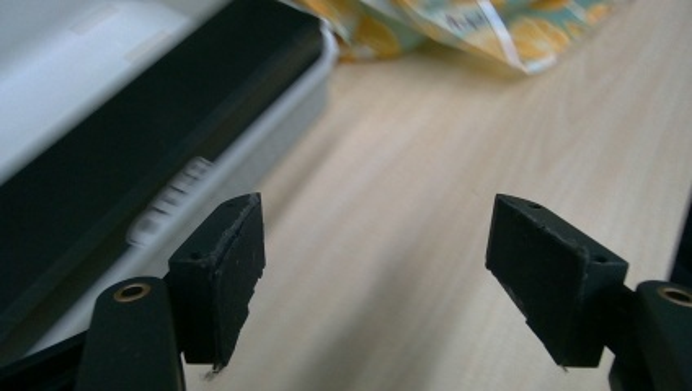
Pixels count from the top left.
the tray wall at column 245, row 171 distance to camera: 167 mm.
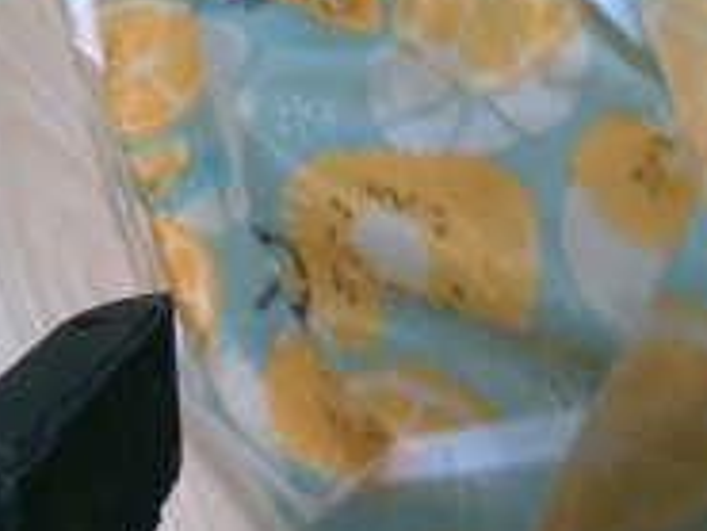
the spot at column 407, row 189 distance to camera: 140 mm.
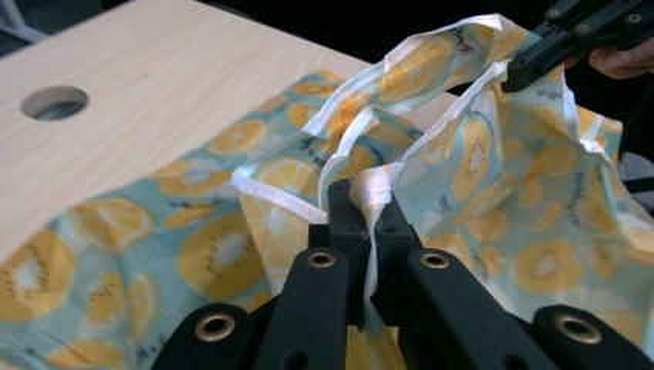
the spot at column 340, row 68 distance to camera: 419 mm.
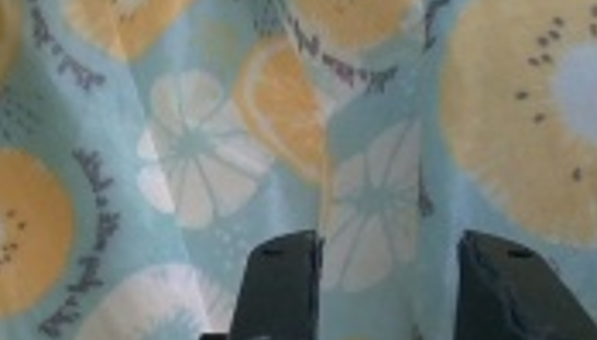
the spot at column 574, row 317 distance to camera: 75 mm.
